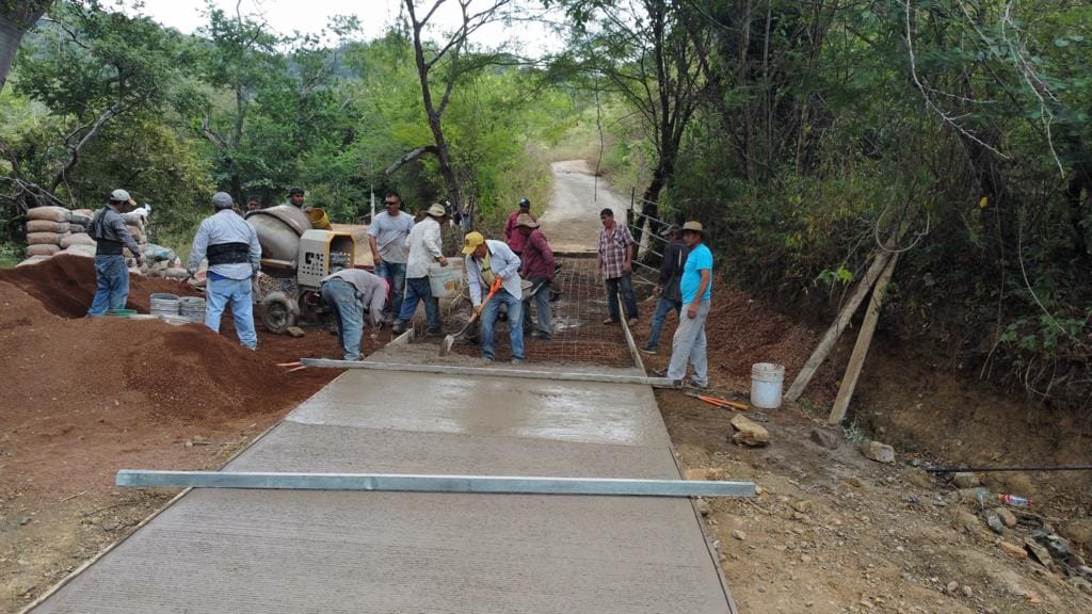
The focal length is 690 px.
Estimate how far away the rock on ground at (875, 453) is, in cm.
526.2
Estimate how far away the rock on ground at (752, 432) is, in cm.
512.9
